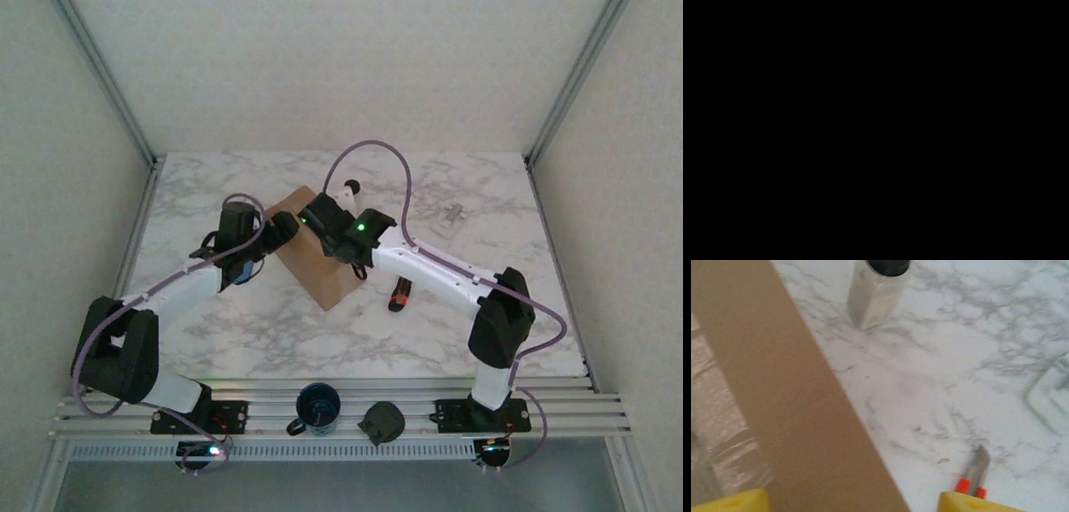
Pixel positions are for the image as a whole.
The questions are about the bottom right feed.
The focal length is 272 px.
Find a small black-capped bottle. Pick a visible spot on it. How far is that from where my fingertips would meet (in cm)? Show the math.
Where the fingertips would meet: at (853, 505), depth ~ 9.3 cm
Small black-capped bottle: at (879, 281), depth ~ 24.7 cm
Ahead = object depth - fingertip depth = 24.7 - 9.3 = 15.4 cm
Right of the fingertips ~ 2.4 cm
Down from the fingertips ~ -14.5 cm
Total distance = sqrt(ahead**2 + right**2 + down**2) = sqrt(15.4**2 + 2.4**2 + (-14.5)**2) = 21.3 cm
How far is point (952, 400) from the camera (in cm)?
32.5
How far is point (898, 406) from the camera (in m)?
0.312
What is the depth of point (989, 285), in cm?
38.3
